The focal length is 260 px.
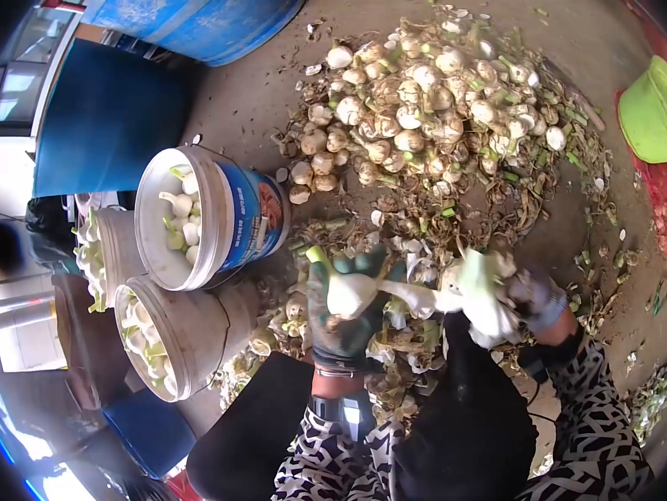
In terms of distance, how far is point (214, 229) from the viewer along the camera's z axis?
392 mm

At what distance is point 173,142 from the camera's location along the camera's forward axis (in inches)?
32.46

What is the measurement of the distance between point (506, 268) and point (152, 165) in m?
0.635

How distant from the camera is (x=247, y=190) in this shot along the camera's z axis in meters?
0.486

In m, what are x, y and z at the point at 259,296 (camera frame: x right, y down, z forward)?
(-0.209, 0.131, 0.704)

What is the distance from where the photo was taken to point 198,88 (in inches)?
29.54

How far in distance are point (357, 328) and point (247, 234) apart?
309 mm

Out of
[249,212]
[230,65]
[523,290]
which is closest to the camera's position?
[523,290]

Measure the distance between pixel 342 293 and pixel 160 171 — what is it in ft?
1.601

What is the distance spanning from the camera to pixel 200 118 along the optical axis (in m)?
0.755

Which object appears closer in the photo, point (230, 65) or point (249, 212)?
point (249, 212)

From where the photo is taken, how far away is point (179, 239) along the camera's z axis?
54.1cm

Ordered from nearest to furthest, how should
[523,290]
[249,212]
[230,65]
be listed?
[523,290] → [249,212] → [230,65]

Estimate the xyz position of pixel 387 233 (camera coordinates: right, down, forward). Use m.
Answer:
(0.122, -0.039, 0.570)

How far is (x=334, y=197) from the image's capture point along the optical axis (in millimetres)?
610

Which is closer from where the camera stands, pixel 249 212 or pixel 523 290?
pixel 523 290

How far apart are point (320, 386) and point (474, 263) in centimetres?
24.5

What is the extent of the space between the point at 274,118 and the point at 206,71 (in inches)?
18.57

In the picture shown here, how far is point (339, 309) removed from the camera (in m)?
0.272

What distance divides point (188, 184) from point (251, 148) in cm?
23.7

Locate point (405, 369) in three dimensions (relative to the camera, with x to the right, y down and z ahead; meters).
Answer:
(0.172, 0.286, 0.555)

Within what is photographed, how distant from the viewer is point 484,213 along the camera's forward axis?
49.5 centimetres
